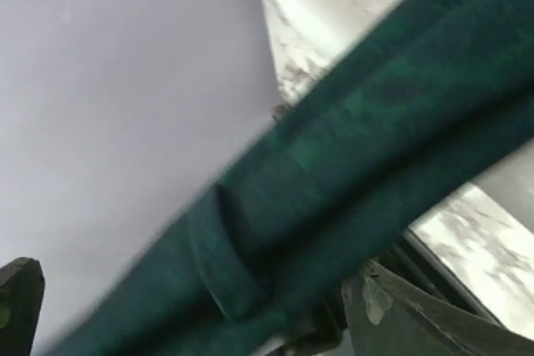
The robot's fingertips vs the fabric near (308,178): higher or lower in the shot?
In the shot, the robot's fingertips appear lower than the fabric near (308,178).
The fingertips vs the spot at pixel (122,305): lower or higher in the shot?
The fingertips are higher in the shot.
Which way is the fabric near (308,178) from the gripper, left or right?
The answer is right.
